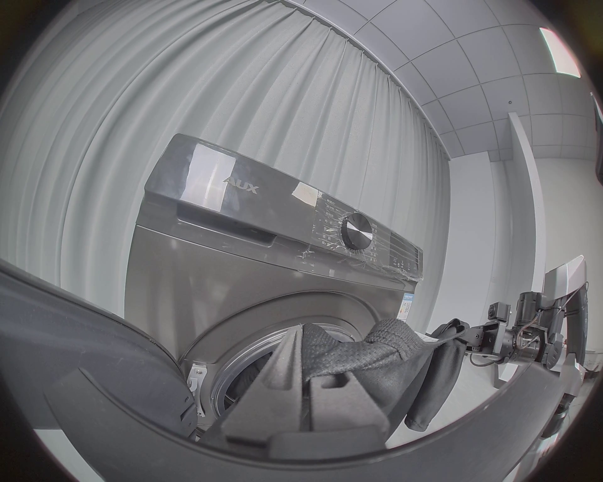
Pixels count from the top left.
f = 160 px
[request] Camera-to-pixel (401, 190) range, in cm? Digits only.
[reply] 120.9
[request] How far from the camera would you say pixel (191, 335) is, in cm? Digits only.
[reply] 16.9
[request] What's the z-distance of pixel (305, 188) from the camera, in cm? Digits only.
[reply] 23.1
[request] What distance separates pixel (212, 242) from the camera, in cm? Digits only.
[reply] 17.7
[request] Which is the more distant of pixel (415, 159) and pixel (171, 223)?
[reply] pixel (415, 159)
